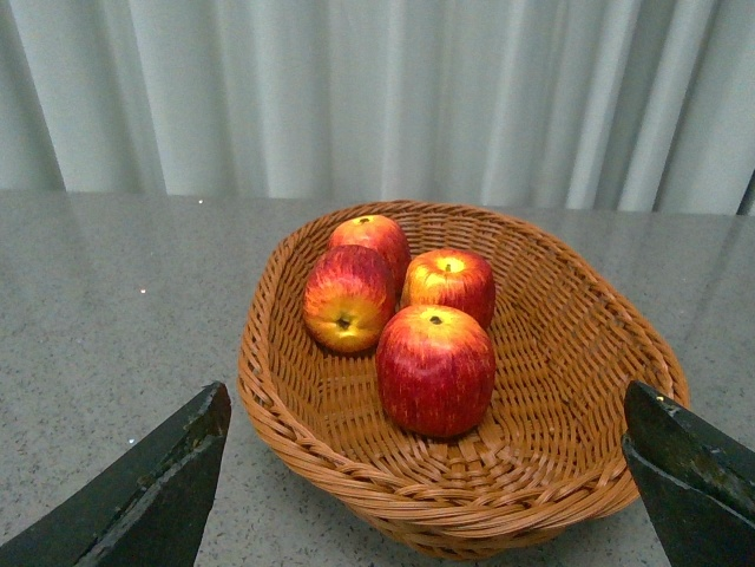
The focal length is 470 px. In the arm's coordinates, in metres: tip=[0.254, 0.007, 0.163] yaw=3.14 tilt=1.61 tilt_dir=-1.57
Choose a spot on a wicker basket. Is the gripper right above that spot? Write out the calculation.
Wicker basket: pixel (566, 354)
Spot straight below the gripper: below the picture
Error right in the picture ~ 0.124 m
Error up in the picture ~ 0.182 m
Picture right, in the arm's axes = (cos(yaw), sin(yaw)) = (cos(3.14), sin(3.14)) = (-1.000, 0.002)
Picture up, in the arm's axes = (-sin(yaw), cos(yaw)) = (-0.002, -1.000)
Move = error right * picture right + error up * picture up = 0.124 * (-1.000, 0.002) + 0.182 * (-0.002, -1.000) = (-0.124, -0.182) m
New position = tip + move = (0.254, 0.007) + (-0.124, -0.182) = (0.130, -0.175) m
Length of the move = sqrt((-0.124)**2 + (-0.182)**2) = 0.220 m
Lined up (within 0.02 m)? 0.220 >= 0.02, so no
